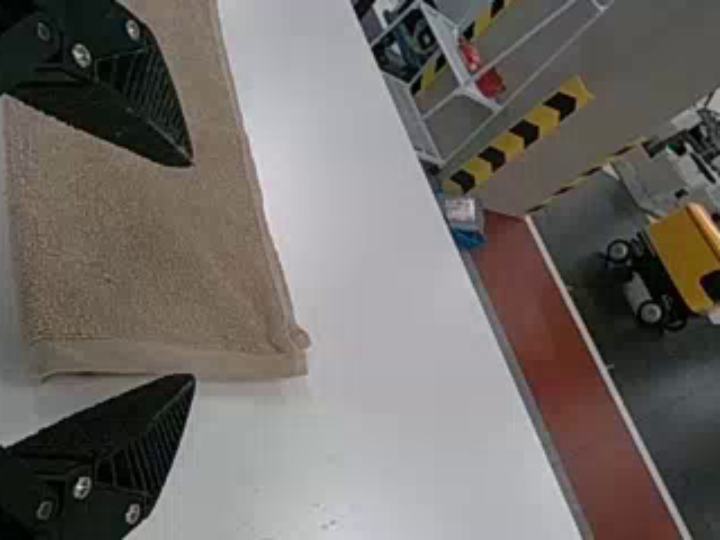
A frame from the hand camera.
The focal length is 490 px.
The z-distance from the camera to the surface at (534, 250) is 2.91 metres.
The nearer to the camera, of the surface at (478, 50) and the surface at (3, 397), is the surface at (3, 397).
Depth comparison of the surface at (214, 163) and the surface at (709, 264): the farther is the surface at (709, 264).
